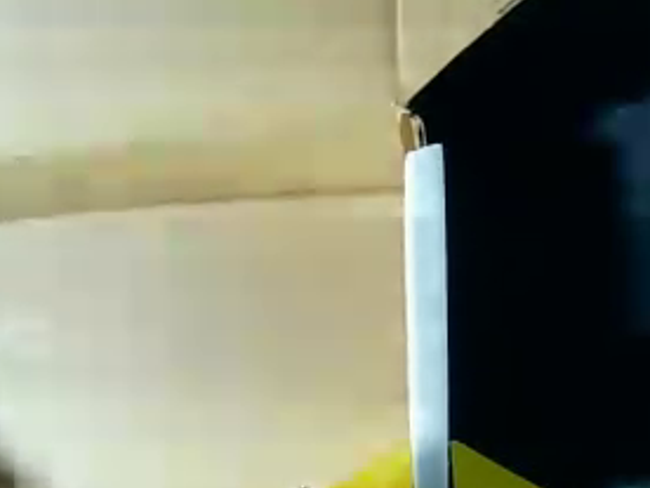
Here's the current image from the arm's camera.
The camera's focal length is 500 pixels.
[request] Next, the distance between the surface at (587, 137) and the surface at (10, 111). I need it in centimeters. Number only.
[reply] 17.6
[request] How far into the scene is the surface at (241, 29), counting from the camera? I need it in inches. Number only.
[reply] 4.8
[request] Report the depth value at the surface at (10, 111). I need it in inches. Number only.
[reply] 5.6
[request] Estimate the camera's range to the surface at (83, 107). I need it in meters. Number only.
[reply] 0.135
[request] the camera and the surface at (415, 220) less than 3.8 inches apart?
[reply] Yes
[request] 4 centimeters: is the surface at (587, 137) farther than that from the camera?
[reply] Yes
